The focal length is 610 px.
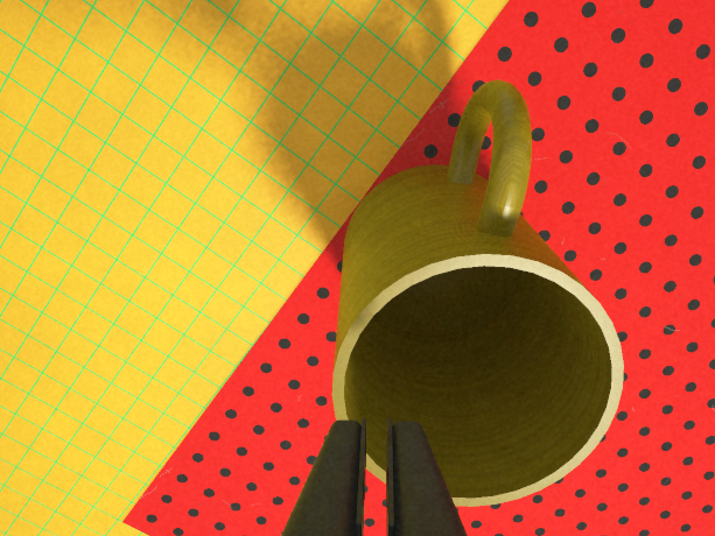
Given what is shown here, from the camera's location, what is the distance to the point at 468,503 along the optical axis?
0.17 m

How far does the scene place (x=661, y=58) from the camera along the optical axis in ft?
0.74

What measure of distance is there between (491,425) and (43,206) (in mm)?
193

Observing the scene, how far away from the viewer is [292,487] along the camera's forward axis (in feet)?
0.97

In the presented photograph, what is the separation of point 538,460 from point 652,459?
0.16 meters

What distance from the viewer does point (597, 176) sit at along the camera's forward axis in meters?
0.24

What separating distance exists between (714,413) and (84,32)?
0.31 metres

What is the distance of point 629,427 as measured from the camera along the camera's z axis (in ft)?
0.93

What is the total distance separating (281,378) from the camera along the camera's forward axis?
0.902 ft

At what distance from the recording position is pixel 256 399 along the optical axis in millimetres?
279

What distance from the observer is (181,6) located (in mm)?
221

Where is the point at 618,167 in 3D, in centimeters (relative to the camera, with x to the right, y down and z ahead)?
(10.5, -4.0, 23.9)

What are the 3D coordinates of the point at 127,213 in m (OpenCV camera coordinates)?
(-0.093, -0.022, 0.249)

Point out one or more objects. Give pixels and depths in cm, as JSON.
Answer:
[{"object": "mug", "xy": [472, 331], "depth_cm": 25.1}]

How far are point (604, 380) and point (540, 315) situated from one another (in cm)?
5.6
